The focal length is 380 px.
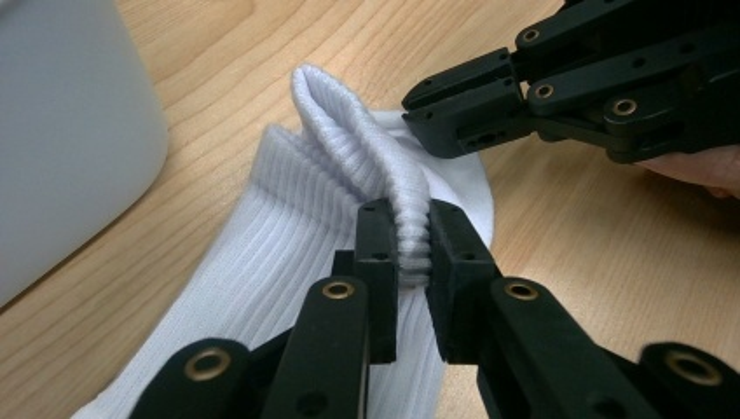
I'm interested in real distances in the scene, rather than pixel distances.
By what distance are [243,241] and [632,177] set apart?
0.780ft

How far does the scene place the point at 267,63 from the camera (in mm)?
239

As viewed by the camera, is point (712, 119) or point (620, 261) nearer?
point (712, 119)

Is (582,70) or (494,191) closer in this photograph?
(582,70)

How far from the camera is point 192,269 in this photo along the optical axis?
18.2cm

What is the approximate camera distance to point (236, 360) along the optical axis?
2.37 inches

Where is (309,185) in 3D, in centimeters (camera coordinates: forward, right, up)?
(18.5, -3.0, 1.2)

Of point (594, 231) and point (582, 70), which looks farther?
point (594, 231)

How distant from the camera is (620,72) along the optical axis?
143mm

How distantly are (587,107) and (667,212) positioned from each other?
134 mm

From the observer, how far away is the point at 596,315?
0.672ft

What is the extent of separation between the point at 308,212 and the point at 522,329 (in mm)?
141

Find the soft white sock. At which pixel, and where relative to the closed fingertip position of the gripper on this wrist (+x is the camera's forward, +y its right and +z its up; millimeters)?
(262, 262), offset (73, -62, -19)

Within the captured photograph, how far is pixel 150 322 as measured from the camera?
6.73 inches

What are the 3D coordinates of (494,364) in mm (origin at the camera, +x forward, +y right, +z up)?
(75, 25, -31)

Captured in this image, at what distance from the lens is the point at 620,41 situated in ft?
0.517

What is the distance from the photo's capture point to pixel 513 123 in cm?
16.5
